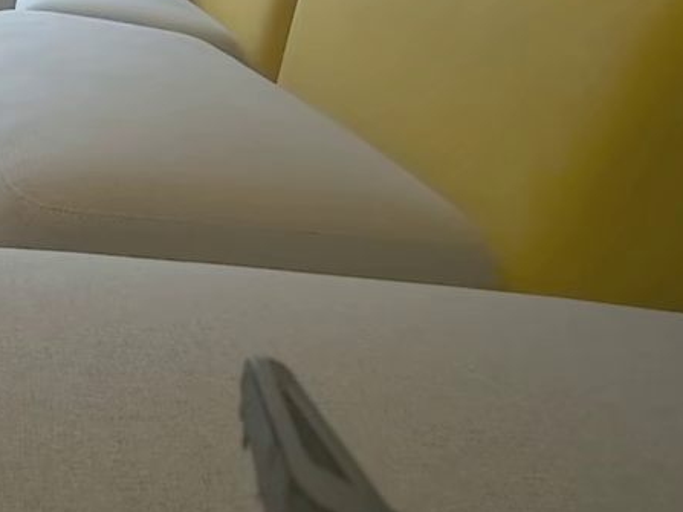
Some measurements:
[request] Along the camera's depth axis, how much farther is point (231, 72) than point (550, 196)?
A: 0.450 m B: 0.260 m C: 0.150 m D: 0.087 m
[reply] A: 0.450 m
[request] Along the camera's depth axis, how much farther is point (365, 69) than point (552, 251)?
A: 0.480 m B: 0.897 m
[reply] A: 0.480 m
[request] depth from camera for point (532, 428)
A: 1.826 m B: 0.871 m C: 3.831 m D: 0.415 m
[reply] D: 0.415 m
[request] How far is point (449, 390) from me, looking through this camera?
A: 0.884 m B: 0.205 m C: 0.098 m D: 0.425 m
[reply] D: 0.425 m
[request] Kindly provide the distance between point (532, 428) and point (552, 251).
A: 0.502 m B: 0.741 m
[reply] A: 0.502 m
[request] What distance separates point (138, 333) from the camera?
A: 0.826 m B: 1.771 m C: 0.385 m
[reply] C: 0.385 m
